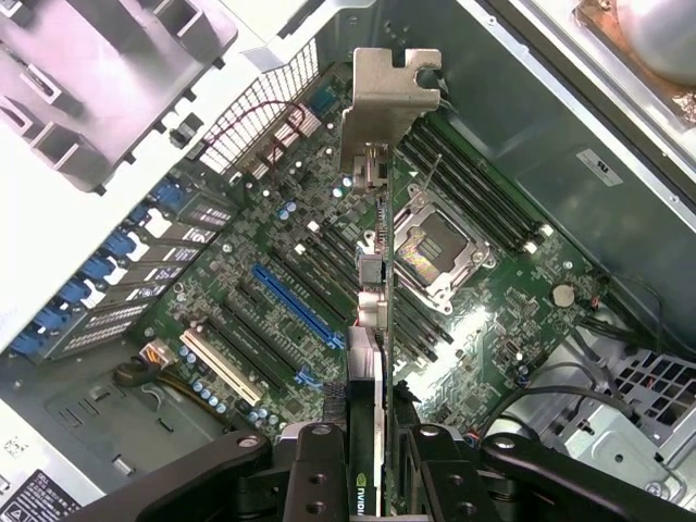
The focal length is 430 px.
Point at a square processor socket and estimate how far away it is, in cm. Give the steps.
Location: (440, 250)
Edge pixels: (402, 281), (460, 217)
Size in pixels = √((460 − 402)² + (281 − 217)²) = 86 px
True size ≈ 7.5 cm
Depth = focal length × true size / size in pixels = 430 × 7.5 / 86 = 37.5 cm
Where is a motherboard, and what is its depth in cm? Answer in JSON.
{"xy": [494, 287], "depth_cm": 37.4}
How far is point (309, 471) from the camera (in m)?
0.09
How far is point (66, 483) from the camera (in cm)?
22.9
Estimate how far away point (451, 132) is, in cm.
37.2
